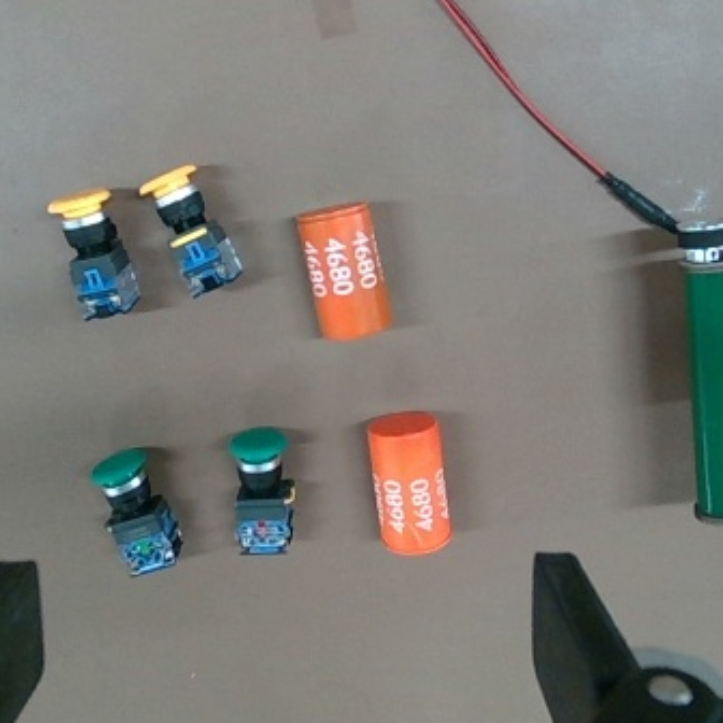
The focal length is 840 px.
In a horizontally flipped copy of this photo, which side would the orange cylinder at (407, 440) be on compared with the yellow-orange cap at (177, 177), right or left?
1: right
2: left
2
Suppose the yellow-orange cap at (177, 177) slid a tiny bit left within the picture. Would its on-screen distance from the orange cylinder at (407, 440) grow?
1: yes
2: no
1
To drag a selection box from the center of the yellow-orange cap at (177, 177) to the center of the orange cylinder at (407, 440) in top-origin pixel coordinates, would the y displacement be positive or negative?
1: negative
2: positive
2
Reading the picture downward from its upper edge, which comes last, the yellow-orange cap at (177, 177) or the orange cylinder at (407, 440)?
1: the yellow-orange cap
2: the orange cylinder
2
